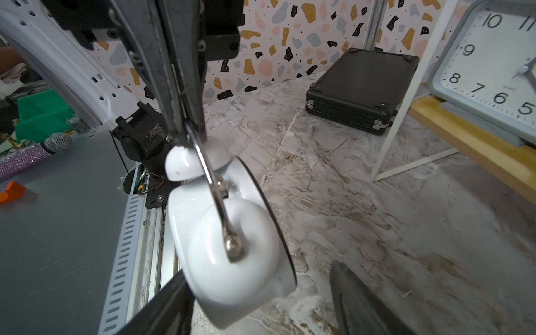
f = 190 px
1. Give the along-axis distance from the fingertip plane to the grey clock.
Around 7 inches forward.
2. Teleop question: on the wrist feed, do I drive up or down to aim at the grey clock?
Up, in the image.
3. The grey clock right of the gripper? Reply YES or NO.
YES.
